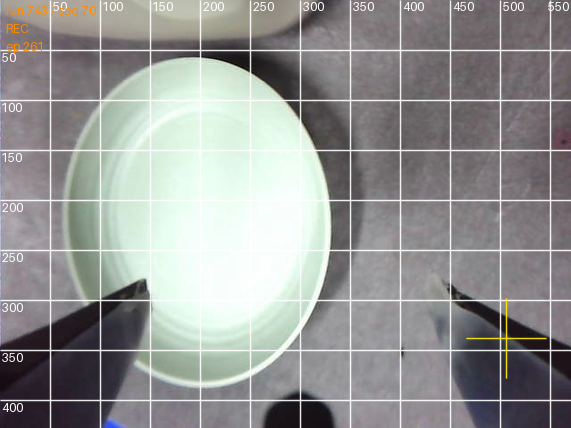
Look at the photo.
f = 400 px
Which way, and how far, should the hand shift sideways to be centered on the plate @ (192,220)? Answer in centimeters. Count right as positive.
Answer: -7
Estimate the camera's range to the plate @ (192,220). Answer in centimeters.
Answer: 27
